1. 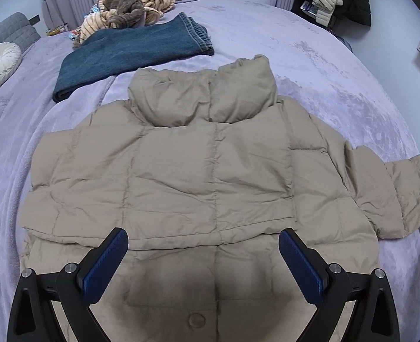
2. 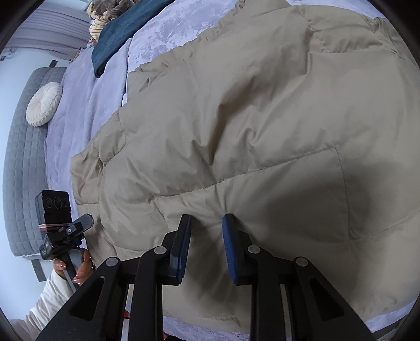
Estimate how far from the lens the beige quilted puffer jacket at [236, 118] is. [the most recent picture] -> 10.2 cm
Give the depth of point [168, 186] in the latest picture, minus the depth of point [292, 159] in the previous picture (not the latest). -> -9.4 cm
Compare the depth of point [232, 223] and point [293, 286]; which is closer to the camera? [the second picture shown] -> point [293, 286]
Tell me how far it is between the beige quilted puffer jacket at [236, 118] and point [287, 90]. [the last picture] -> 4.2 cm
